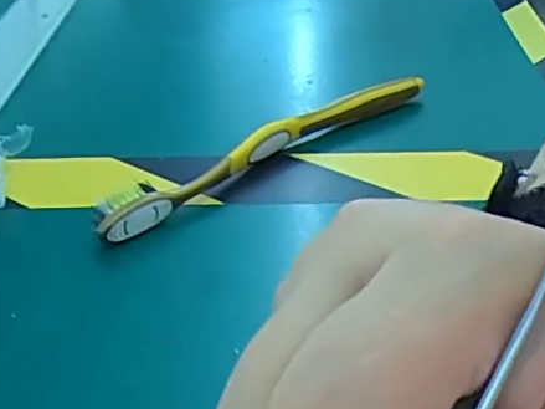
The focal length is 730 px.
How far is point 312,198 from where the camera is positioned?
0.998 feet

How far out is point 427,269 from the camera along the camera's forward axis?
11.5 centimetres

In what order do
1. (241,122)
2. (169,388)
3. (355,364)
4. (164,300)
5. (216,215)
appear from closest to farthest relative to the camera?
(355,364) → (169,388) → (164,300) → (216,215) → (241,122)

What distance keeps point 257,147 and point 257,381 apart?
8.33 inches

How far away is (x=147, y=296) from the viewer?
10.21 inches

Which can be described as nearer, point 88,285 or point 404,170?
point 88,285

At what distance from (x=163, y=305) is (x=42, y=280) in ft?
0.15

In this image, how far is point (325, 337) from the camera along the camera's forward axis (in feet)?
0.37

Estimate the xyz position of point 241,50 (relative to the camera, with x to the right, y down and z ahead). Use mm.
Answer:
(-26, -128, 619)

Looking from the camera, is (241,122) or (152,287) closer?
(152,287)

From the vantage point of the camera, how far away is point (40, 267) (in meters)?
0.27

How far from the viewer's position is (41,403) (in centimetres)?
22.3

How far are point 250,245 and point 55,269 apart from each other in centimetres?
7.2

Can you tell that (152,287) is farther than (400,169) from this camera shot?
No

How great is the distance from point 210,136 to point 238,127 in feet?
0.09

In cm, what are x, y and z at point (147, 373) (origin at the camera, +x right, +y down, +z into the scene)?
(-3.9, 5.3, 22.9)

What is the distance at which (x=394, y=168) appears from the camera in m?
0.32

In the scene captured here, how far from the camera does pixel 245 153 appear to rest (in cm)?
31.5

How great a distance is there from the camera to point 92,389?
226 mm

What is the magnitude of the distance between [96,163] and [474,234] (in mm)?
246

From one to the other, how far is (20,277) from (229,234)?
0.08 meters

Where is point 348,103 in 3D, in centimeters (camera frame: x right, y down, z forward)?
(3.6, -4.7, 34.6)

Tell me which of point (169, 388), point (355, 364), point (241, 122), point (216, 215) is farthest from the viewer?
point (241, 122)
